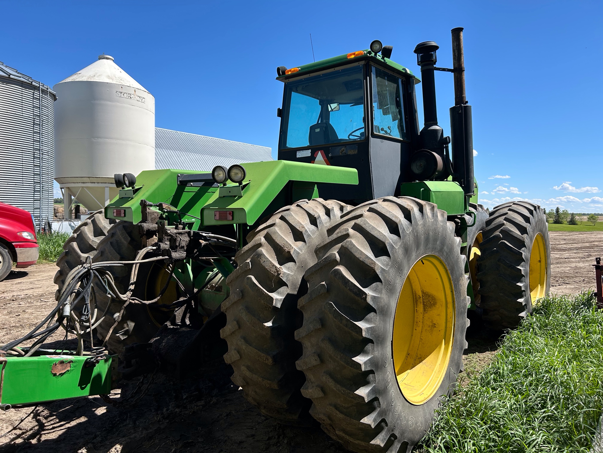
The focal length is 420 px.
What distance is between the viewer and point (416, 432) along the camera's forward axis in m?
2.43

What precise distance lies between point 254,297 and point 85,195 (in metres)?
15.0

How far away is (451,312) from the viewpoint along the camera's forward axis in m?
2.98

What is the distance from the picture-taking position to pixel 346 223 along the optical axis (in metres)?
2.35

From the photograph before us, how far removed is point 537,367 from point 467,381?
1.95 feet

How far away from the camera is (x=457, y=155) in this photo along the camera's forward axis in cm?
457

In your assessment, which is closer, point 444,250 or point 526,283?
point 444,250

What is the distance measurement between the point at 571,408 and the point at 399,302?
1212 millimetres

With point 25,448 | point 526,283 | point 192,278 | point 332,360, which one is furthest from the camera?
point 526,283

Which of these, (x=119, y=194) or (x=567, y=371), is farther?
(x=119, y=194)

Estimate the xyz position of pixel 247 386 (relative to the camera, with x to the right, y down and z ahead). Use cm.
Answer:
(-31, 91, 239)

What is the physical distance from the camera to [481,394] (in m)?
2.84

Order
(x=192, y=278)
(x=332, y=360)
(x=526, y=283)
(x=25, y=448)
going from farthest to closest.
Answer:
1. (x=526, y=283)
2. (x=192, y=278)
3. (x=25, y=448)
4. (x=332, y=360)

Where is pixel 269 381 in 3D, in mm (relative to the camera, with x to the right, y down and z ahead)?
(-177, 849, 2301)

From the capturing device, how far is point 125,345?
3.70 meters

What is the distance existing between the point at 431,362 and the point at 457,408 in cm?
32

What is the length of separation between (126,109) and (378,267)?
49.2 feet

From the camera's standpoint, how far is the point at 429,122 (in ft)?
14.5

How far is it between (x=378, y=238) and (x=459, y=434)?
1.30 m

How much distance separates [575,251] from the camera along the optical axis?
15.4 metres

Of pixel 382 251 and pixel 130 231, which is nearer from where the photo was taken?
pixel 382 251

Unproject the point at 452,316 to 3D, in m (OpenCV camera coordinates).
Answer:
(1.07, 0.64, 2.98)

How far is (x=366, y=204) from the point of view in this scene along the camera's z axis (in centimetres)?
257
